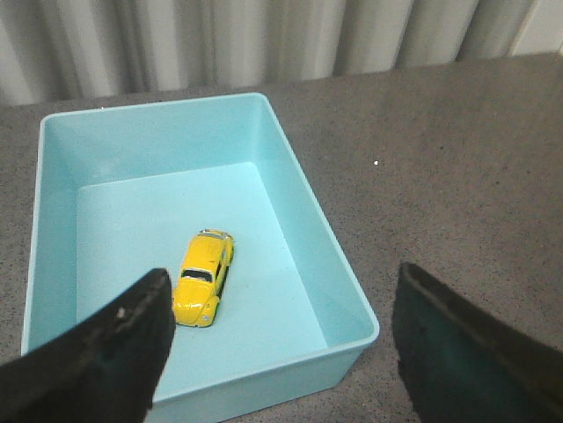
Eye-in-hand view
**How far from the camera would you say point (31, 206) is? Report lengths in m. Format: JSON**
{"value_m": 0.485}

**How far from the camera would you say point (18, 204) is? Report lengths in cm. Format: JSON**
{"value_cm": 48.4}

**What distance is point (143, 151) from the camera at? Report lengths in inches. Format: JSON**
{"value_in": 20.2}

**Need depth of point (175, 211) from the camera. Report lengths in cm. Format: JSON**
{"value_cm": 50.3}

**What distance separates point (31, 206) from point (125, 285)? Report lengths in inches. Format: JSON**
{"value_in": 6.1}

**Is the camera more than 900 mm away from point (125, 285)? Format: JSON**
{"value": false}

